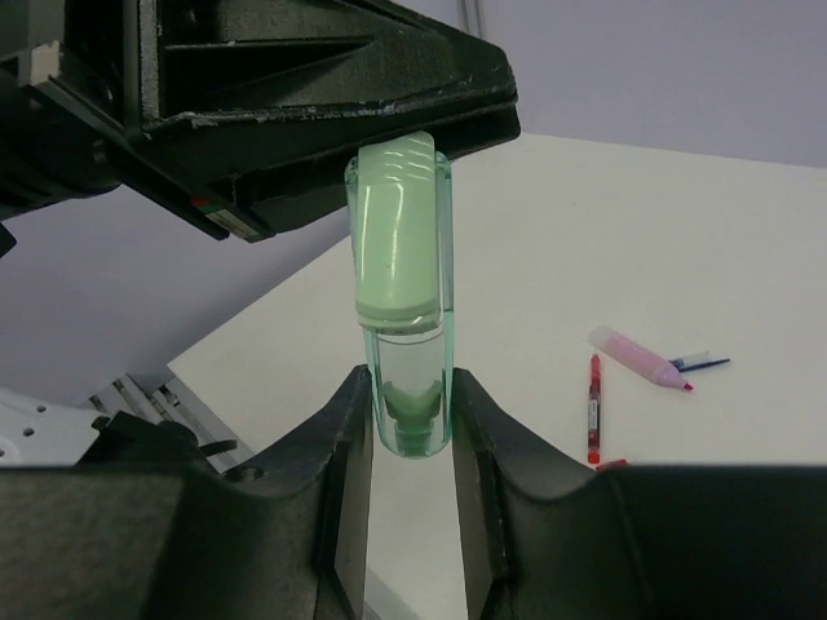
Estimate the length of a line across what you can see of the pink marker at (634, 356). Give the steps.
True span ≈ 10.4 cm
Opposite edges: (593, 331), (691, 390)
Span in pixels = √((691 − 593)² + (390 − 331)²) = 114 px
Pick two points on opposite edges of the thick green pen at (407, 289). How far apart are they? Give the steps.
True span ≈ 8.3 cm
Opposite edges: (395, 140), (421, 457)
Span in pixels = √((421 − 395)² + (457 − 140)²) = 318 px
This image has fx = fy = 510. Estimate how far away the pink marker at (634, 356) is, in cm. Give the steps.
Depth = focal length × true span / span in pixels = 510 × 10.4 / 114 = 46.5 cm
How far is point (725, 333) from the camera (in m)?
0.470
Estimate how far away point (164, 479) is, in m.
0.034
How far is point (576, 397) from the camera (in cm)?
45.4
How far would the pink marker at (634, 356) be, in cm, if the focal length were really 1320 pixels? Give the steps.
Depth = focal length × true span / span in pixels = 1320 × 10.4 / 114 = 120.4 cm
